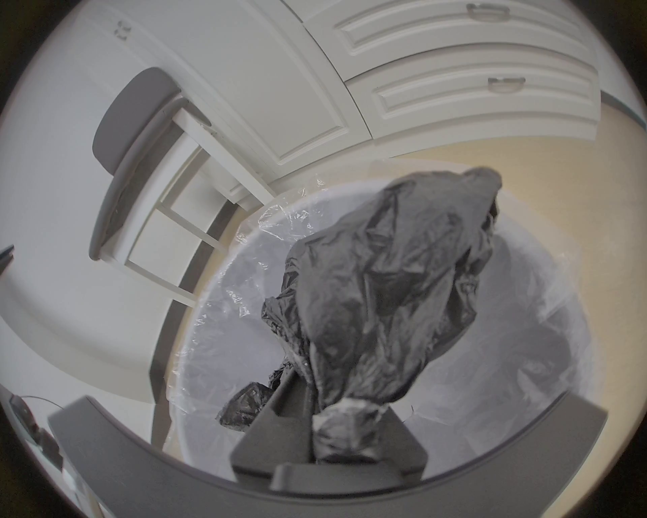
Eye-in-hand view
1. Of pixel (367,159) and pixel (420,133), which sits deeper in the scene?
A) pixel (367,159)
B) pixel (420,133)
A
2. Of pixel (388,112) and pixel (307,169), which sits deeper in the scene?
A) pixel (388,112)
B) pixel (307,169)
B
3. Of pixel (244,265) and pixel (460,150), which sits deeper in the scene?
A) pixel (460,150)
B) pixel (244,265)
A
